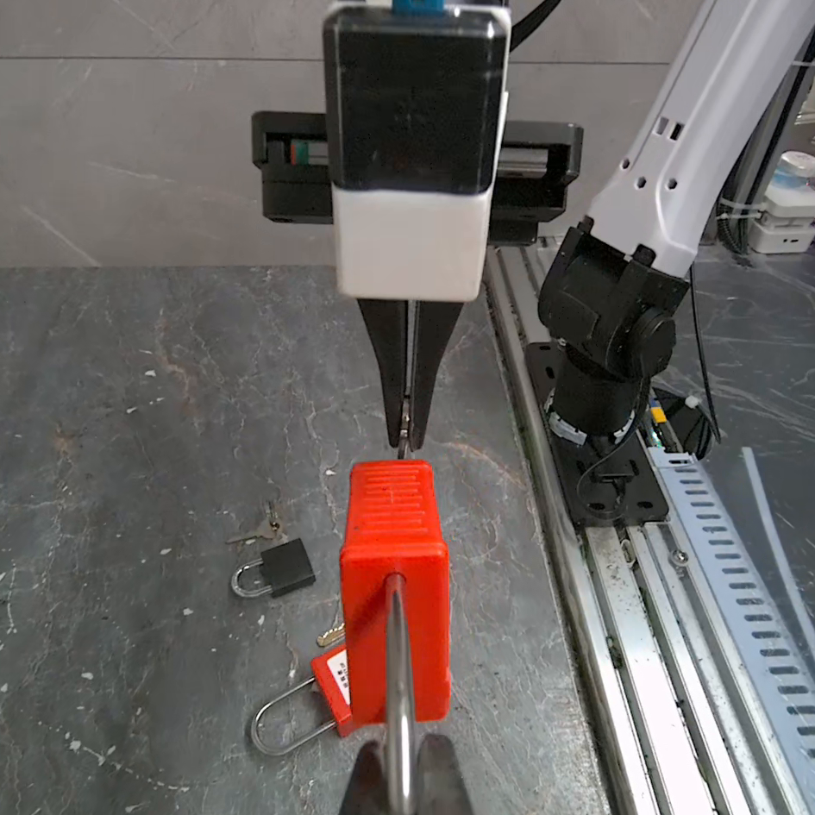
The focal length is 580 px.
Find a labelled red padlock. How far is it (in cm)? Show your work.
Pixel: (393, 524)
Opposite edges: (342, 594), (449, 589)
Apparent span = √((449 - 342)² + (594 - 589)²) = 107 px
Actual span ≈ 2.0 cm
Distance from the camera = focal length · actual span / apparent span = 580 · 2.0 / 107 = 10.8 cm
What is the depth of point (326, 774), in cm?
30.3
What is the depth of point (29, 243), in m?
0.691
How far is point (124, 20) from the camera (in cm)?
56.7
